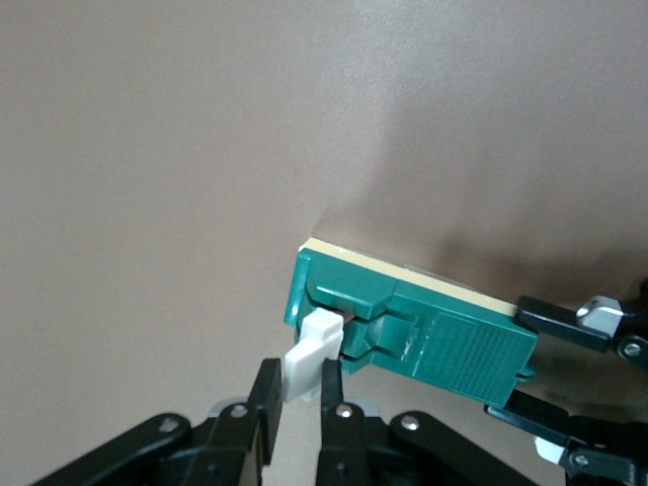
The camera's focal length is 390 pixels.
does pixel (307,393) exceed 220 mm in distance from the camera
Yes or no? no
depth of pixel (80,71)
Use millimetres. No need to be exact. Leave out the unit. 226
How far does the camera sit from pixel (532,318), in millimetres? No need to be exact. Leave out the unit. 171
